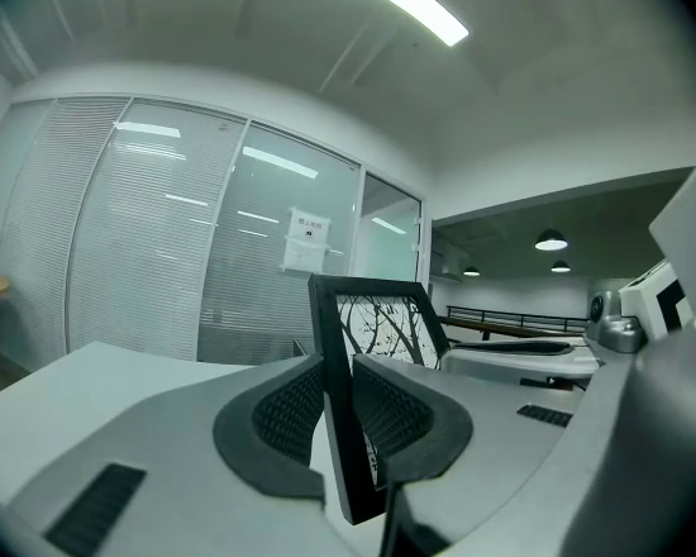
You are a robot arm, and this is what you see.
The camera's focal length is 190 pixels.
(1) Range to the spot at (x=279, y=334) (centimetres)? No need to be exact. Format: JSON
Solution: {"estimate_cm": 138}
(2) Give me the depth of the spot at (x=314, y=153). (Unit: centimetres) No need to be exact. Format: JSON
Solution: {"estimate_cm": 147}
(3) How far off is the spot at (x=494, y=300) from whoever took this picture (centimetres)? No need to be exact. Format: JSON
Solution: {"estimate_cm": 602}
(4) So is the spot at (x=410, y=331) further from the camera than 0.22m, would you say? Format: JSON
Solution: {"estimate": false}
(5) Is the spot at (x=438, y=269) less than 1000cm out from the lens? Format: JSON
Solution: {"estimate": true}
